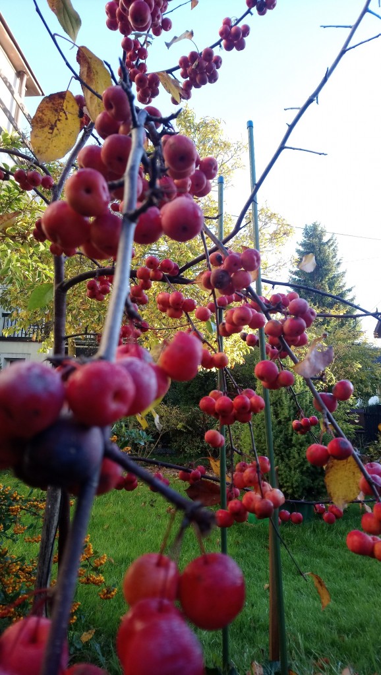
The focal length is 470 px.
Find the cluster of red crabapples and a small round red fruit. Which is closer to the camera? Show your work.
Cluster of red crabapples: at (110, 166), depth ≈ 22.9 cm
Small round red fruit: at (211, 590), depth ≈ 16.9 cm
Compare the depths: 16.9 < 22.9
Answer: small round red fruit
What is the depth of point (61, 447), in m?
0.143
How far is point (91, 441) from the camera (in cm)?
14.8
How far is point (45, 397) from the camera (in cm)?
14.8
